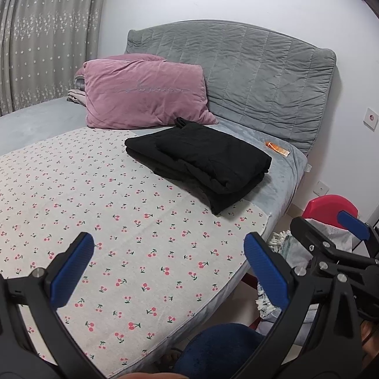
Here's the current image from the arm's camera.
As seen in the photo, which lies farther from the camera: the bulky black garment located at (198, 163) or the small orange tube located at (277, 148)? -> small orange tube
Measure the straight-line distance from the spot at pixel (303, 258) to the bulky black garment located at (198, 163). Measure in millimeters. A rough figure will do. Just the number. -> 309
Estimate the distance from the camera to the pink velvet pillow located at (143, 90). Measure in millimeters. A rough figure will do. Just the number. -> 660
